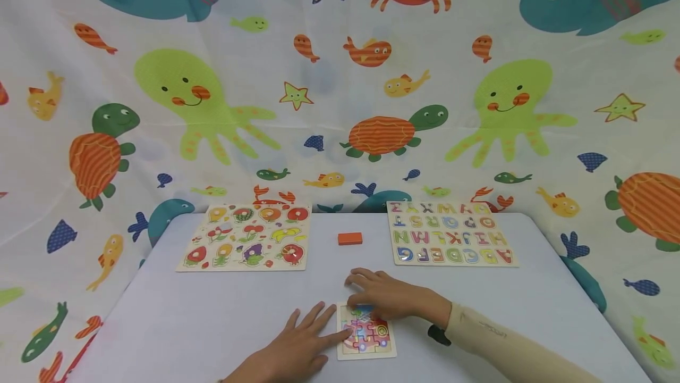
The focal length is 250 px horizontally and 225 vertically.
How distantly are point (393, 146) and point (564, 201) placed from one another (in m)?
0.43

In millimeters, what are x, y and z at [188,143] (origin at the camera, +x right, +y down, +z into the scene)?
(-351, -120, 553)

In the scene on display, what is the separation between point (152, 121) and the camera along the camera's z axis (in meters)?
0.50

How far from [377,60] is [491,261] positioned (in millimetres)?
549

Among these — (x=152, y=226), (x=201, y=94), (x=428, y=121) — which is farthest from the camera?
(x=152, y=226)

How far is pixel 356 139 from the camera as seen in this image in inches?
22.09

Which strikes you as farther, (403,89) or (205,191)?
(205,191)

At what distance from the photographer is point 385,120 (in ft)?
1.74

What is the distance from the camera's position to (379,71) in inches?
17.73

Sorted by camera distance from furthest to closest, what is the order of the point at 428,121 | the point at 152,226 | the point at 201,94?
the point at 152,226, the point at 428,121, the point at 201,94

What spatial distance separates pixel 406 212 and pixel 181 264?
58.2cm

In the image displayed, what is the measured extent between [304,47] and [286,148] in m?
0.24

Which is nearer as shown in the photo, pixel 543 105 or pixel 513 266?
pixel 543 105

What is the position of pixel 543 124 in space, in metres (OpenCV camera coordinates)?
(0.416, -0.159, 0.524)

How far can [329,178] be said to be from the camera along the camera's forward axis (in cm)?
64.6

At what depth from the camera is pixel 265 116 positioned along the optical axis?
1.676ft

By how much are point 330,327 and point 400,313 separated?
0.15 meters

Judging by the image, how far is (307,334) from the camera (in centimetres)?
42.4

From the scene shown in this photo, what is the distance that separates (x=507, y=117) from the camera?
522 mm

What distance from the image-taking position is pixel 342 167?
2.038 feet

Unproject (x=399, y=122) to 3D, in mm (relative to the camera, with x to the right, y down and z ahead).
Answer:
(116, -166, 538)

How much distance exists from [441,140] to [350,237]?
338 millimetres

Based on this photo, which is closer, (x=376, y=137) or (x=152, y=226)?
(x=376, y=137)
